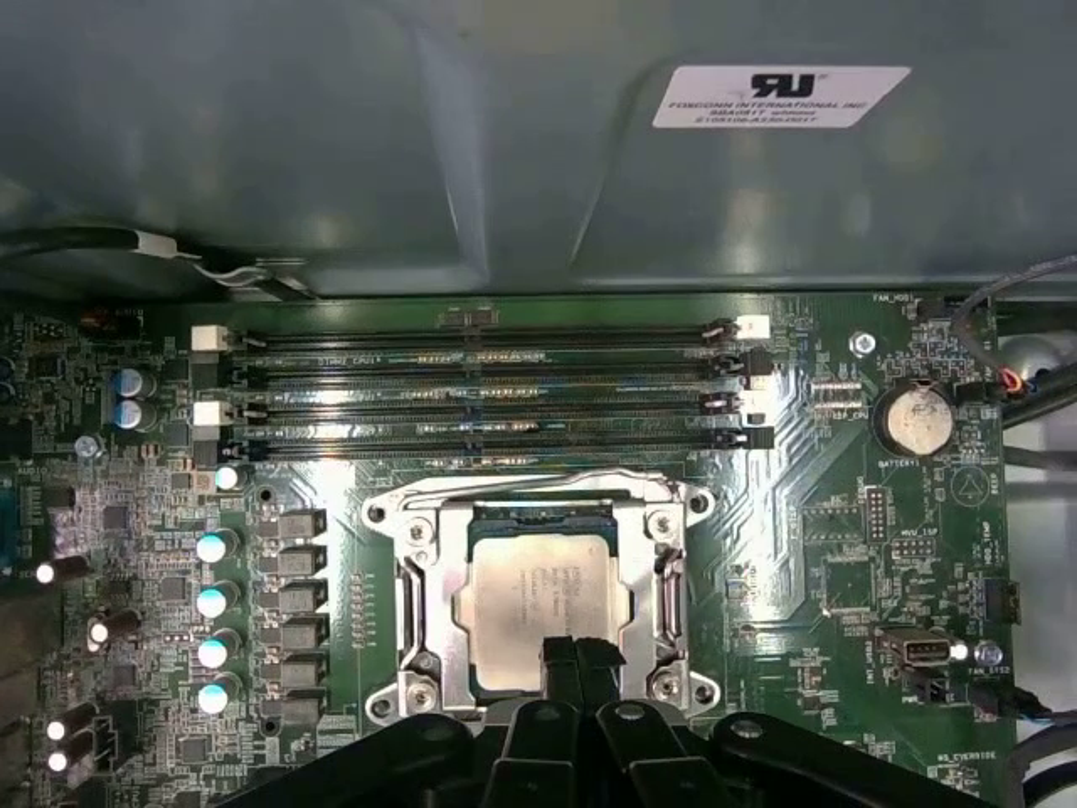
**Viewing this photo on a small screen that starts at the top and scrolls down, which of the round coin battery located at column 921, row 413 or the silvery metal bracket comes into view last?**
the silvery metal bracket

**Which way, leftward or rightward in the camera's view, must the cpu be slid to knock into the round coin battery located at column 921, row 413?**
rightward

**With y growing downward, would a filter keeping objects whose y is greater than the y of the cpu keep the round coin battery located at column 921, row 413?**
no

**Which side should I shove the round coin battery located at column 921, row 413 from, right or left, so it slides out of the frame across the more distant side edge?**
right

